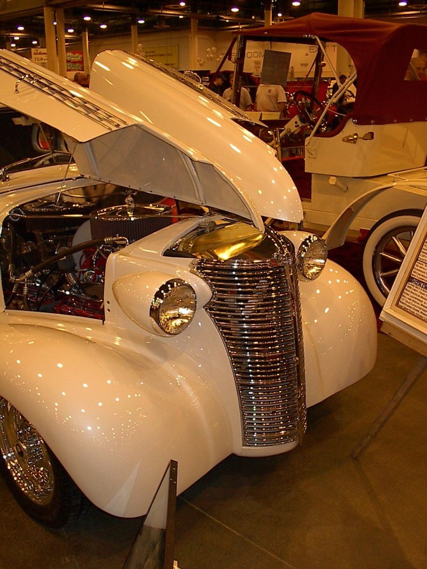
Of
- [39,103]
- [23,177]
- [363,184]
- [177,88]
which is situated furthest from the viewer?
[363,184]

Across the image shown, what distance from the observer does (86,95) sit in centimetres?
255

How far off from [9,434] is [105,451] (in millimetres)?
824

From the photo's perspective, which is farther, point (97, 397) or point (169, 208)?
point (169, 208)

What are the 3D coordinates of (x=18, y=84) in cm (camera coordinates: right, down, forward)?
(-89, -91, 254)

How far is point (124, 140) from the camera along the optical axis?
2.66 m

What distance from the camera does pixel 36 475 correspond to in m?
2.43

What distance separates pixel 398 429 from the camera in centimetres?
305

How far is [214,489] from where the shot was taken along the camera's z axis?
8.49 ft

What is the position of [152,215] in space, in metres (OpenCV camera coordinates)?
(-0.31, -0.35, 2.81)

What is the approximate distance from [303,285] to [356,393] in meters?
0.91

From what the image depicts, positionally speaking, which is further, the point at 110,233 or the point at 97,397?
the point at 110,233

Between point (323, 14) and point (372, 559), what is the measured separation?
199 inches

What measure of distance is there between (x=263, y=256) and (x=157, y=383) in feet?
2.29

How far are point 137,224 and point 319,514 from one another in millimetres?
1591

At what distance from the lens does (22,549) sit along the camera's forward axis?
7.45 ft

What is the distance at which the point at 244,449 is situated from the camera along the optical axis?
7.83 ft

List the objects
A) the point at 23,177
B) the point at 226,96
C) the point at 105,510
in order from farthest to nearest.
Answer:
the point at 226,96, the point at 23,177, the point at 105,510

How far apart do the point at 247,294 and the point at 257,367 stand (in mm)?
310

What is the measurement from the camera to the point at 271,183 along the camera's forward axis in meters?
2.57

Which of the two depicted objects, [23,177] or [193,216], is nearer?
[193,216]

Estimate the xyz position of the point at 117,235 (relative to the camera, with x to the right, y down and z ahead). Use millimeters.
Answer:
(-474, -242, 2734)

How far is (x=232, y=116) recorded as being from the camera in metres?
2.94
